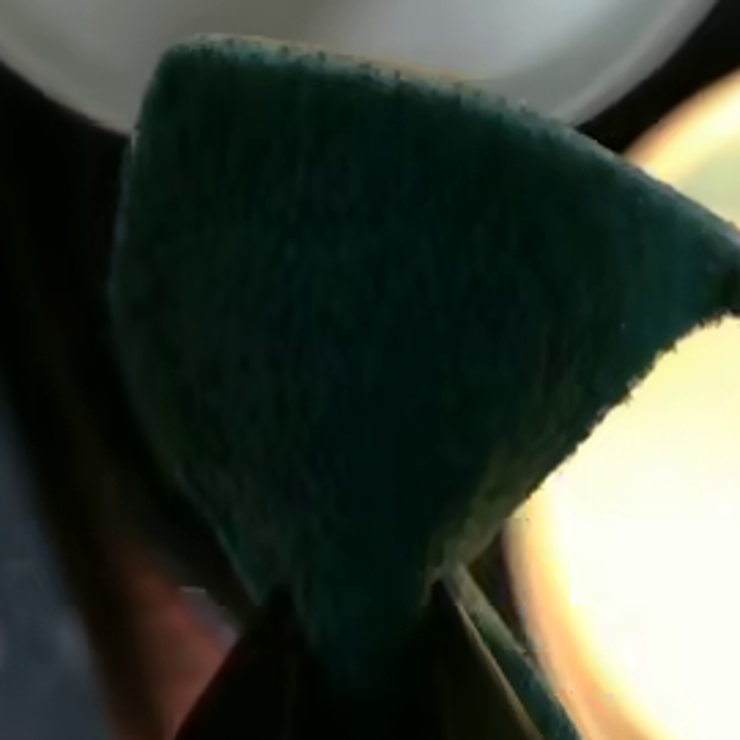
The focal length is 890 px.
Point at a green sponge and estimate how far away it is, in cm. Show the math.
Location: (409, 283)
Edges: (163, 60), (547, 470)
Size in pixels = √((547 - 163)² + (470 - 60)²) = 562 px
Physical size ≈ 5.7 cm
Distance from the camera = focal length × physical size / size in pixels = 890 × 5.7 / 562 = 9.0 cm
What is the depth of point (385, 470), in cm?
8.5
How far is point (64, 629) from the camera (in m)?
0.19
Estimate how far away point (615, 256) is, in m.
0.09
